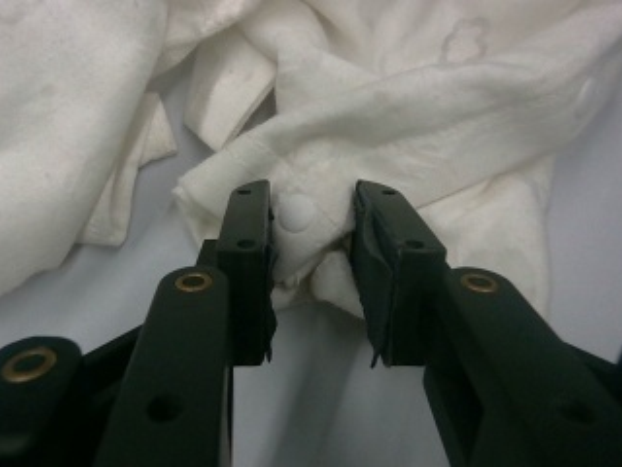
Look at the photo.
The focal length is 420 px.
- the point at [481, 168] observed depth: 100 mm.
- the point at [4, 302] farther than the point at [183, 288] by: 41 mm.
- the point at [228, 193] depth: 100 mm.
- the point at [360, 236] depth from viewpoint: 89 mm.
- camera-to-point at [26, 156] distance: 97 mm.
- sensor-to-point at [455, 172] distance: 99 mm.
